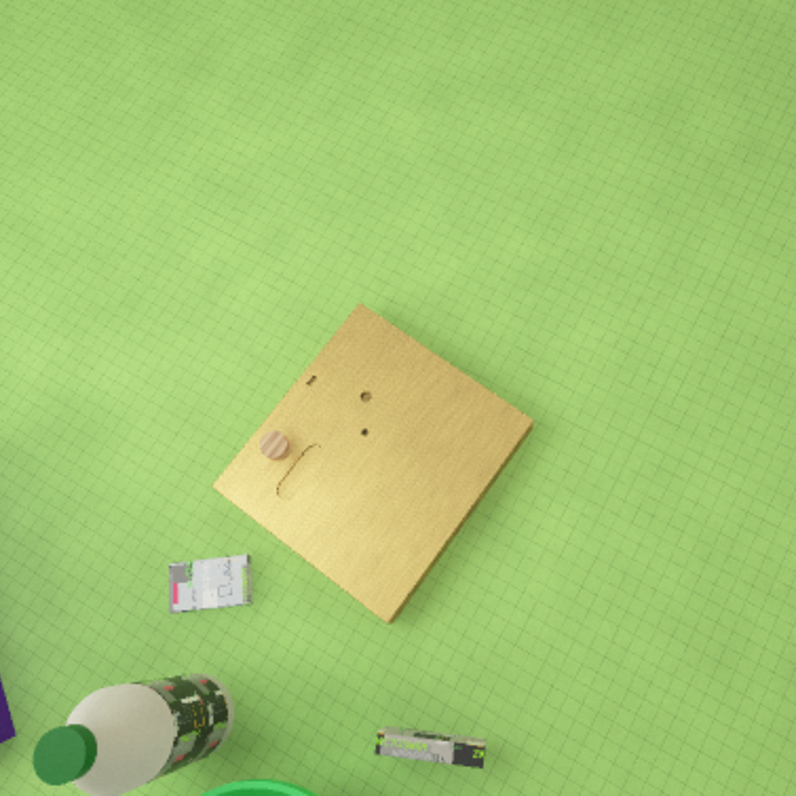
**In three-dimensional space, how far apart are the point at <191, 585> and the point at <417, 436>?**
22.2 cm

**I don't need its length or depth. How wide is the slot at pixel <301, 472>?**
2.0 cm

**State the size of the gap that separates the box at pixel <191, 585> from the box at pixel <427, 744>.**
14.5 cm

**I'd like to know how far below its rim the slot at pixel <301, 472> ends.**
0.4 cm

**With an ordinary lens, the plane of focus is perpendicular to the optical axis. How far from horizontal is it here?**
18 degrees

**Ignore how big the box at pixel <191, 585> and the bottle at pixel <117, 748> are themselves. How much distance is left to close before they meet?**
4.9 cm

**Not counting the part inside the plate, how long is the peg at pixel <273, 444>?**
1.5 cm

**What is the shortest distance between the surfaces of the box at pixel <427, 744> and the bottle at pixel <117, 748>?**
12.1 cm

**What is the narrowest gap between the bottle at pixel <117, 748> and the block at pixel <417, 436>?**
11.7 cm

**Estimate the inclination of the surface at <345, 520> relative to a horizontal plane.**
0 degrees

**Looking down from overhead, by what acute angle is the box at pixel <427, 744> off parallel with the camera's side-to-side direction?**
7 degrees

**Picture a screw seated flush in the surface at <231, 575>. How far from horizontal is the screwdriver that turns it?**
90 degrees

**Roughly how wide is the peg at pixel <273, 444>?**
2.3 cm

